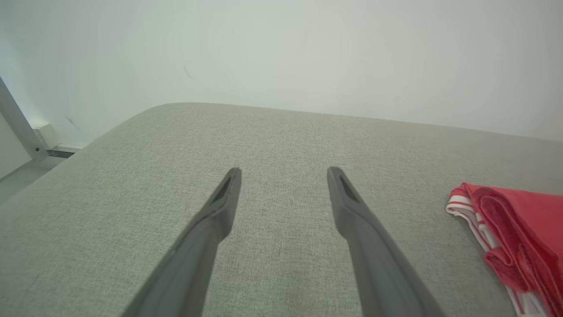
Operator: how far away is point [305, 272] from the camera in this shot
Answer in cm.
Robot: Roughly 17.5 cm.
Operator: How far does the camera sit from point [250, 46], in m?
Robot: Somewhere near 0.547 m.
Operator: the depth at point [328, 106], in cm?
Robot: The depth is 61.5 cm.
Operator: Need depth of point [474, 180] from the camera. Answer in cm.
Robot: Point [474, 180] sits about 27.2 cm away.
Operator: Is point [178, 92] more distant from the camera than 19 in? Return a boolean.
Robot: true
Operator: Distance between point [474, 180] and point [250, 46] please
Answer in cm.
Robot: They're about 54.4 cm apart.
